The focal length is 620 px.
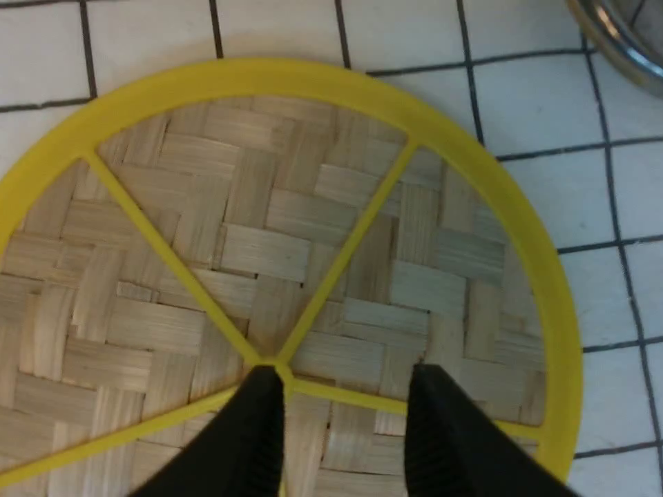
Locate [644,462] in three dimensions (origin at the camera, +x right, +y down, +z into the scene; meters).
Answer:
(0.116, 0.079, 0.231)

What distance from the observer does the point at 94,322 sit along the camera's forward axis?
0.191 metres

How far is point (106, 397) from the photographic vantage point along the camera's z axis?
189mm

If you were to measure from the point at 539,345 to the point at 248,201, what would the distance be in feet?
0.355

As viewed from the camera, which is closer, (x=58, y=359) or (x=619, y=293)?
(x=58, y=359)

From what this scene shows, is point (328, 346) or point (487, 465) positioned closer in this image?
point (487, 465)

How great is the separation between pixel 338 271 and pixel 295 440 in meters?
0.053

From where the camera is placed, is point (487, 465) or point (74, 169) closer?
point (487, 465)

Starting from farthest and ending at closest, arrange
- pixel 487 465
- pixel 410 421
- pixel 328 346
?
pixel 328 346
pixel 410 421
pixel 487 465

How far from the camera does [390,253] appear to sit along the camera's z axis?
7.91 inches

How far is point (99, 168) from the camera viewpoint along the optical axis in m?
0.201

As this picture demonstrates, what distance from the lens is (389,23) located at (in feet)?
0.760

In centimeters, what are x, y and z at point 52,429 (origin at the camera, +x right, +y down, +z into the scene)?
(-8.5, 5.6, 19.1)

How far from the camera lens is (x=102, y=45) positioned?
221mm

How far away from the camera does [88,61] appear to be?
0.723 feet

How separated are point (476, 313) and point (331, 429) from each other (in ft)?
0.199

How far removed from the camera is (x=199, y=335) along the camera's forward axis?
0.188 m

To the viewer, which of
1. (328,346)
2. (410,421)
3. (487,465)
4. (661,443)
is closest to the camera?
(487,465)

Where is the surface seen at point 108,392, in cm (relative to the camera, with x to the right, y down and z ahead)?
(-6.7, 4.4, 18.9)

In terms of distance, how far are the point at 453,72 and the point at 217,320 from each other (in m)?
0.126

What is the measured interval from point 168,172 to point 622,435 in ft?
0.615

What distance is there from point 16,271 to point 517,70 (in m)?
0.188

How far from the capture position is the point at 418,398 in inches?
4.02
